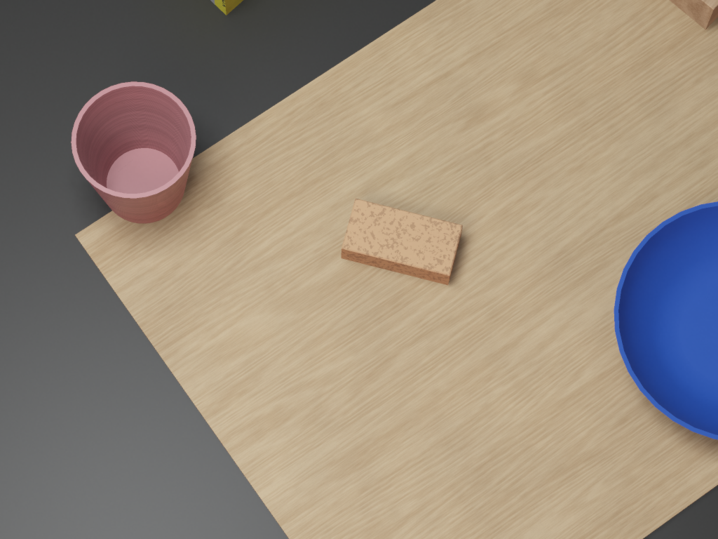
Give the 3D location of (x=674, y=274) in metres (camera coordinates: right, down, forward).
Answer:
(0.210, 0.003, 1.500)

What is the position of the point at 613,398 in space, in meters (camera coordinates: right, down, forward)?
(0.168, 0.085, 1.484)

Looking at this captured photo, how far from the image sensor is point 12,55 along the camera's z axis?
1554mm

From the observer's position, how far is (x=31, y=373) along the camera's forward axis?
1.486 metres

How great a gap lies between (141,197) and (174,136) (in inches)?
3.01

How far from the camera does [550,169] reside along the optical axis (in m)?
1.532

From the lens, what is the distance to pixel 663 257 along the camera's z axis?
1493 millimetres

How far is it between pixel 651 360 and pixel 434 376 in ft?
0.471

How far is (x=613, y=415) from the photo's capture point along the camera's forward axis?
1481 millimetres

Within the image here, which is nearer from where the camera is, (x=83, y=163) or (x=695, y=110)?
(x=83, y=163)

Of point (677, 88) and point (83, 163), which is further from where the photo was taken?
point (677, 88)

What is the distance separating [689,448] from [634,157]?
0.672 ft

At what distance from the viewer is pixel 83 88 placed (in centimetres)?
154.8

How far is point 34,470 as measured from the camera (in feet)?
4.810

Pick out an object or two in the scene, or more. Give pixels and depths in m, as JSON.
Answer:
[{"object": "box", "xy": [401, 241], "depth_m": 1.491}]

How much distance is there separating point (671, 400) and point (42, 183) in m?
0.447

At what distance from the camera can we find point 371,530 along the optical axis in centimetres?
145.5
